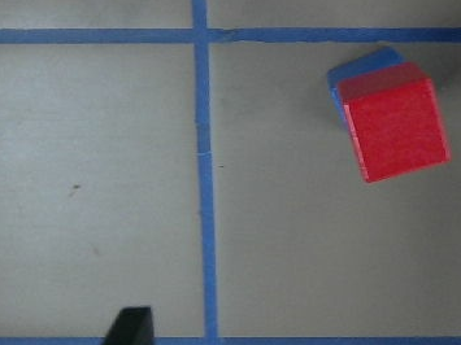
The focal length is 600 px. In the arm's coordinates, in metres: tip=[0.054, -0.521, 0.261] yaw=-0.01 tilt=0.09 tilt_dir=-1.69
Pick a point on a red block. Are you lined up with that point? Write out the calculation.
Red block: pixel (394, 118)
Going straight down, the gripper lands at: (310, 111)
Gap right in the picture ~ 0.043 m
Gap up in the picture ~ 0.015 m
Picture right, in the arm's axes = (cos(yaw), sin(yaw)) = (cos(-0.01), sin(-0.01)) = (1.000, -0.010)
Picture up, in the arm's axes = (-sin(yaw), cos(yaw)) = (0.010, 1.000)
Move = gap right * picture right + gap up * picture up = 0.043 * (1.000, -0.010) + 0.015 * (0.010, 1.000) = (0.043, 0.015) m
New position = tip + move = (0.054, -0.521) + (0.043, 0.015) = (0.097, -0.506) m
Distance to move = sqrt(0.043**2 + 0.015**2) = 0.046 m
Lined up (within 0.02 m)? 0.046 >= 0.02, so no
